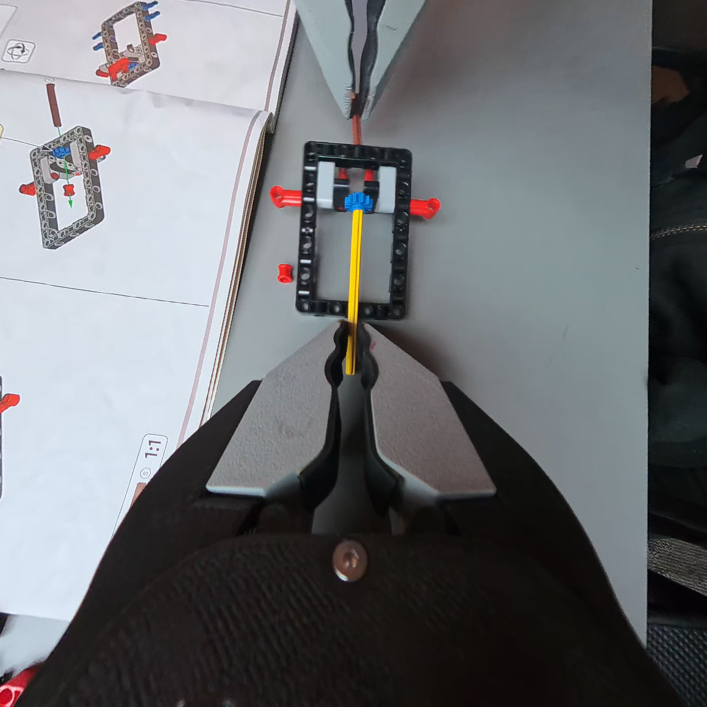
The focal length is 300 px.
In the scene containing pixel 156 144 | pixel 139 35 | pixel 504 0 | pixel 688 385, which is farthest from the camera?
pixel 504 0

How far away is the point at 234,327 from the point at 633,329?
0.221m

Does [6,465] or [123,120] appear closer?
[6,465]

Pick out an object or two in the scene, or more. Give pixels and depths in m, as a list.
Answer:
- loose red bush [284,273]: 0.156 m
- open instruction booklet [126,237]: 0.157 m
- yellow axle [355,275]: 0.149 m
- blue gear [357,202]: 0.145 m

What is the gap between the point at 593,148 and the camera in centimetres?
19.9

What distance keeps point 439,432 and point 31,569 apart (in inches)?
6.89

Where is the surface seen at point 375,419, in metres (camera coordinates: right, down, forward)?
(0.006, 0.018, 0.082)

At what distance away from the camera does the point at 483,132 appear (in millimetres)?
196

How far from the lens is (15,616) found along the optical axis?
11.8cm

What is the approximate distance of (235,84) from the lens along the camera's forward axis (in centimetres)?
18.6

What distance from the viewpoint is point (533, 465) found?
70mm

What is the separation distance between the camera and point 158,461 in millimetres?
135

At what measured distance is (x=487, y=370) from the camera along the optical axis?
0.516 feet

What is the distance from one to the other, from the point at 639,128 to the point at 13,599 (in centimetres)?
42.9

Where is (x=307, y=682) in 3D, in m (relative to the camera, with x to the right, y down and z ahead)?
(-0.006, 0.043, 0.038)

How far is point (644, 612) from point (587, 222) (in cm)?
20.4

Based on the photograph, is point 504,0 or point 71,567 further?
point 504,0

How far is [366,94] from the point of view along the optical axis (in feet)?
0.480
